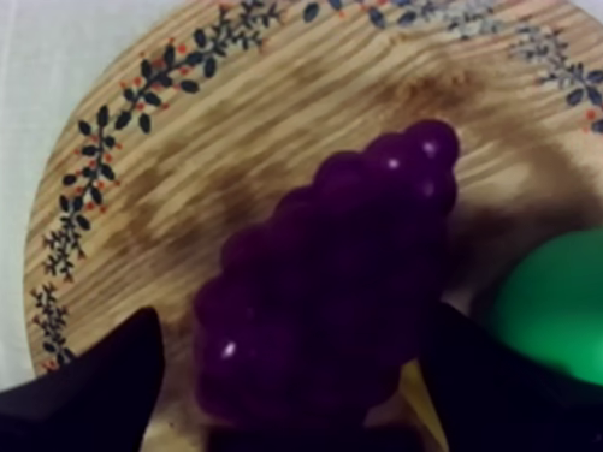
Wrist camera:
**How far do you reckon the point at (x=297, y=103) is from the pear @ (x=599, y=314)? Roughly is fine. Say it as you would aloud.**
One hundred twenty-four millimetres.

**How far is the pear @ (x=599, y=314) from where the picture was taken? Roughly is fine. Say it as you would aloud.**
One hundred five millimetres.

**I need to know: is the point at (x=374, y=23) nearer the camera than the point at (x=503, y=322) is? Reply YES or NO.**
NO.

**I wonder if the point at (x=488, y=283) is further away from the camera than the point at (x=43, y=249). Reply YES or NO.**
NO.

